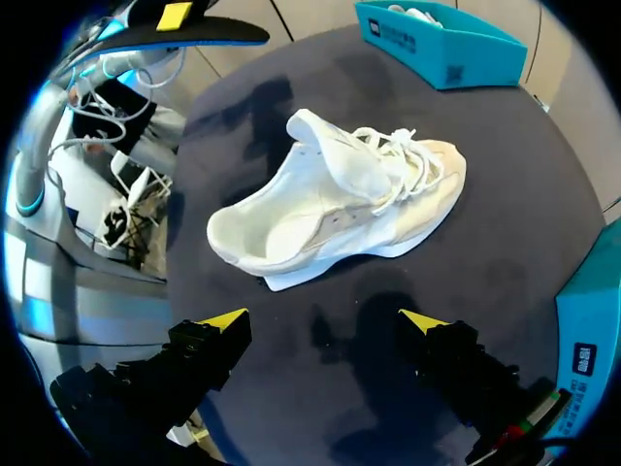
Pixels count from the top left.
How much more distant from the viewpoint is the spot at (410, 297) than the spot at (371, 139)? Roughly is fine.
about 5 cm
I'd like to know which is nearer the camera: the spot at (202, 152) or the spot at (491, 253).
the spot at (491, 253)
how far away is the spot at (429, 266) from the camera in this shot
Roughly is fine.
about 21 cm
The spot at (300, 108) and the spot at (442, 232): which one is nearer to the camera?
the spot at (442, 232)
